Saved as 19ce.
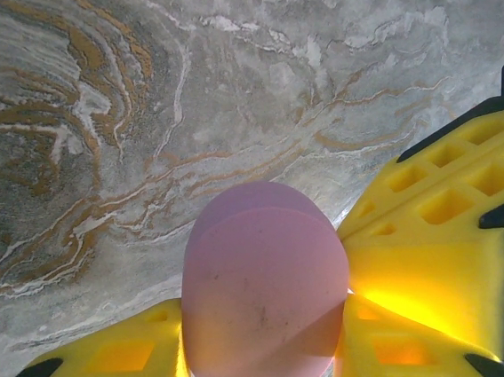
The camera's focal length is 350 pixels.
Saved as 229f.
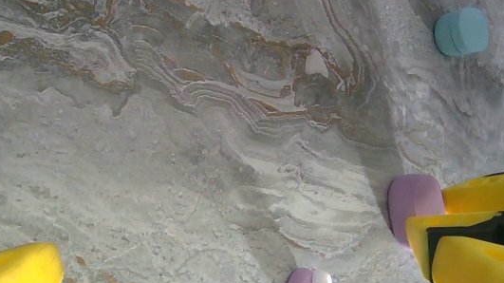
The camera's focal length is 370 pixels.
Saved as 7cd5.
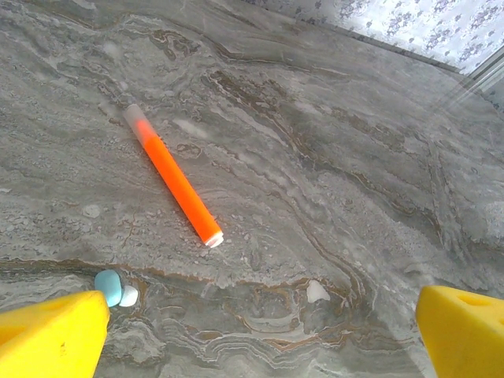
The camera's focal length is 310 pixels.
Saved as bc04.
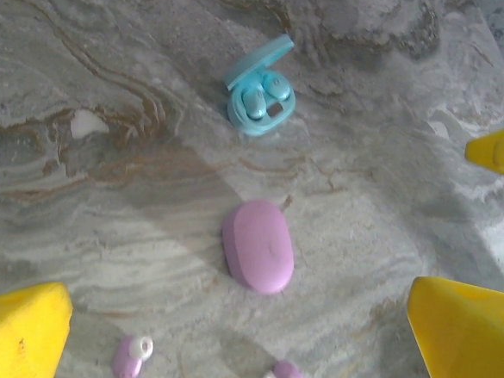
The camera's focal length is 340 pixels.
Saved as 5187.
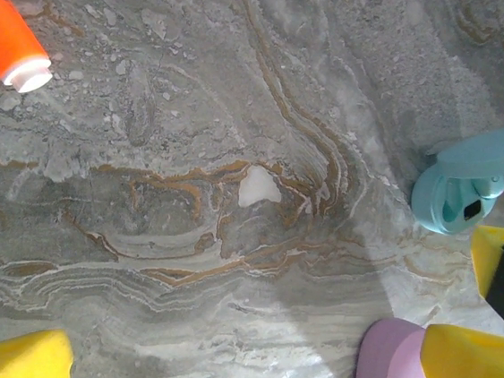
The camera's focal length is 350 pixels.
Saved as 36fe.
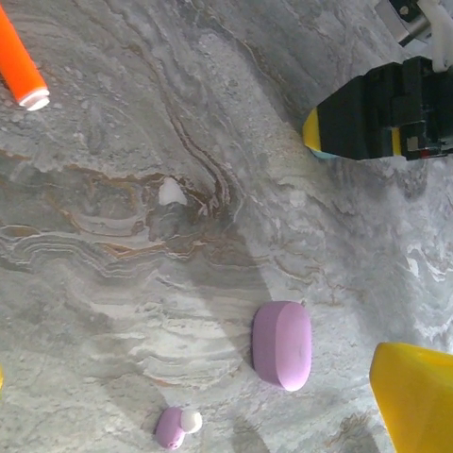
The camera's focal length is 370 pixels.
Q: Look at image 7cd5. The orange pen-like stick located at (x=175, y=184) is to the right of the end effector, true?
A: Nope
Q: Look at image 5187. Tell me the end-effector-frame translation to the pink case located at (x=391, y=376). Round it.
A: To get to the pink case located at (x=391, y=376): 3 inches right, 3 inches down and 2 inches forward.
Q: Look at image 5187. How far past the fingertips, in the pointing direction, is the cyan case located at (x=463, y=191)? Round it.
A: Looks like 4 inches.
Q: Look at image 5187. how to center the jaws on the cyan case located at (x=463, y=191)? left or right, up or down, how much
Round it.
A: I'd say 5 inches right and 0 inches up.
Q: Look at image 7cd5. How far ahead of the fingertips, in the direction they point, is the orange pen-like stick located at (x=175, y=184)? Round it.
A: About 6 inches, forward only.
